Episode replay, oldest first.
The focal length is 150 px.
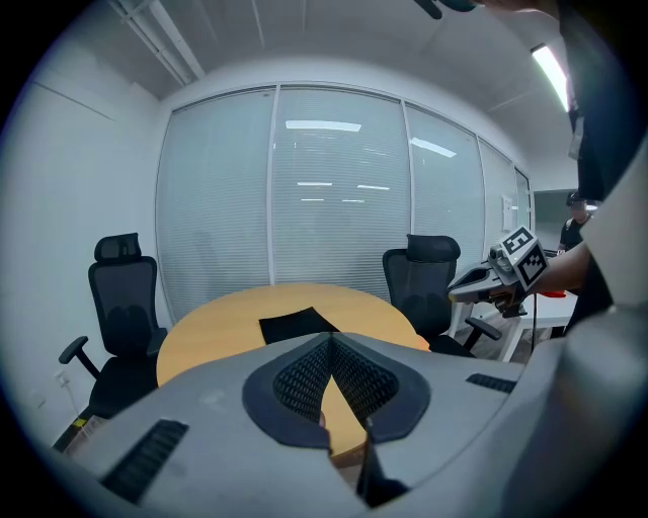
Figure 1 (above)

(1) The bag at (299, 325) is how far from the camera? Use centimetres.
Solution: Its depth is about 54.0 cm.
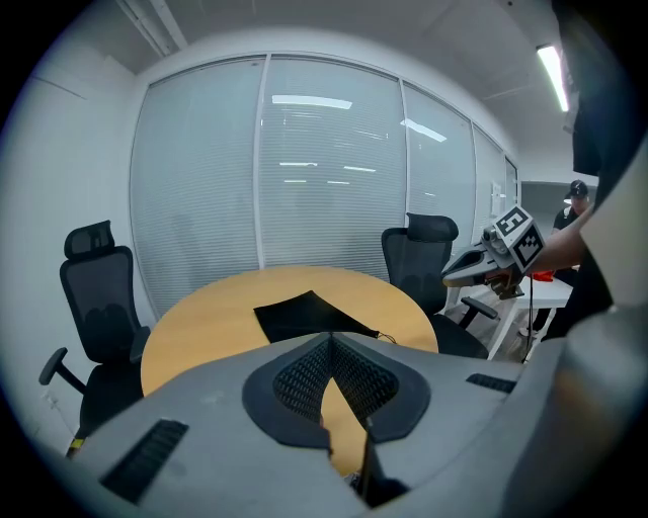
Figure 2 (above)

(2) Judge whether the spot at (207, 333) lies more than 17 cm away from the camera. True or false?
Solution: true
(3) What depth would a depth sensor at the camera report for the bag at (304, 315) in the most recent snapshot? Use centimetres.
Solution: Maybe 47.2 cm.
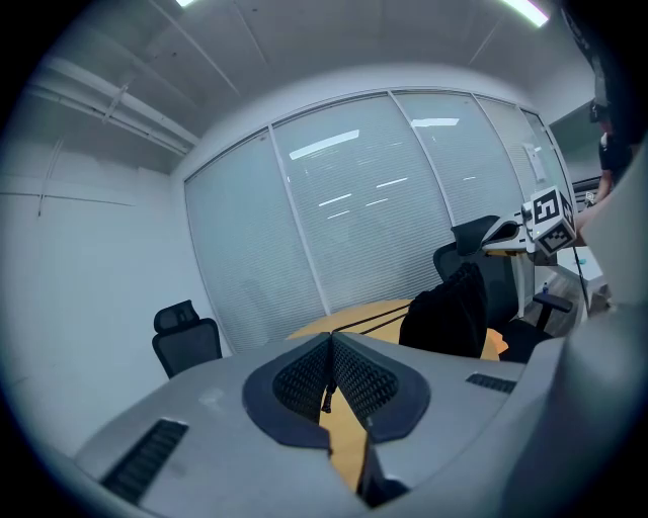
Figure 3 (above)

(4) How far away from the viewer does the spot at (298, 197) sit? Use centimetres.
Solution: Looks like 102.2 cm.
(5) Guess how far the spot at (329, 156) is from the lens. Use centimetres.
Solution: It's 97.2 cm away.
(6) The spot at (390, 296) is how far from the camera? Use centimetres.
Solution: Close to 99.8 cm.
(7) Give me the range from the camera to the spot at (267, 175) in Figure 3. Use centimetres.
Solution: I'd say 103.6 cm.
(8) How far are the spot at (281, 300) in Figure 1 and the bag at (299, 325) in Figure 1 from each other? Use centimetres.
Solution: I get 25.1 cm.
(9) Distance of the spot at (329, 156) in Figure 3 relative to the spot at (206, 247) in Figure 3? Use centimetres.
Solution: About 125.8 cm apart.
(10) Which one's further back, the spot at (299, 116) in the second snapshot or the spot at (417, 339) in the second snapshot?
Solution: The more distant is the spot at (299, 116) in the second snapshot.
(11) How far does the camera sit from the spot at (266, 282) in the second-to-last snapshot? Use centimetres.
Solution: Roughly 72.2 cm.
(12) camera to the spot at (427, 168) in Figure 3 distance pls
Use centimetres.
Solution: About 88.9 cm from the camera.
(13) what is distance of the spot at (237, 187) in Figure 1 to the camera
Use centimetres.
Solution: 91.5 cm, roughly.
